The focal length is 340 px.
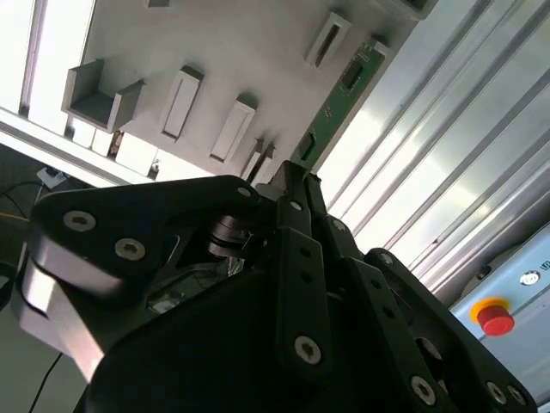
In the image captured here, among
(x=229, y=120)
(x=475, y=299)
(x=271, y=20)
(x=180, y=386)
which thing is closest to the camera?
(x=180, y=386)

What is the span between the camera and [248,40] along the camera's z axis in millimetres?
249

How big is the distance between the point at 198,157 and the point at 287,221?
21.0 centimetres

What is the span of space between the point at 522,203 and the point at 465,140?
9.3 centimetres

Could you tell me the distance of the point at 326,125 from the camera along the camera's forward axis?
0.16m

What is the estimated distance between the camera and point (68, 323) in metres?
0.07

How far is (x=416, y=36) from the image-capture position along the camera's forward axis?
0.25 m

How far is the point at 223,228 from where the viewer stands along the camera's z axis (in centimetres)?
10.8

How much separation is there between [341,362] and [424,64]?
0.25 metres

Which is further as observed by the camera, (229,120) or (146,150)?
(146,150)

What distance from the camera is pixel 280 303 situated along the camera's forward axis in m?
0.07

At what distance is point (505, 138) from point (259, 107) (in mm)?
210

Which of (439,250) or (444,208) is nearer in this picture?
(444,208)

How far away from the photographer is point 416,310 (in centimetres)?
10.4

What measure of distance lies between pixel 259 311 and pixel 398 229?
0.963 ft

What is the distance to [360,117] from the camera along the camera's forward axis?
0.28 metres

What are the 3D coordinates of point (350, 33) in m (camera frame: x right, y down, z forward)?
(0.055, -0.123, 0.244)

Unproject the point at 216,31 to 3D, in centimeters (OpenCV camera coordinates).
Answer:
(-4.2, -12.7, 24.7)

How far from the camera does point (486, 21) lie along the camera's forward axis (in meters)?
0.24

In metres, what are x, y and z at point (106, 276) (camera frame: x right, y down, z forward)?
(-0.032, 0.014, 0.065)

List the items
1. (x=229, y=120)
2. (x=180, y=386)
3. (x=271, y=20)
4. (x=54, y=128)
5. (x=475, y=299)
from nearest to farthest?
(x=180, y=386)
(x=271, y=20)
(x=229, y=120)
(x=54, y=128)
(x=475, y=299)

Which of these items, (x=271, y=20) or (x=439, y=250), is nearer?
(x=271, y=20)

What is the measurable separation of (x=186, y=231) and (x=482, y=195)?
0.31 meters
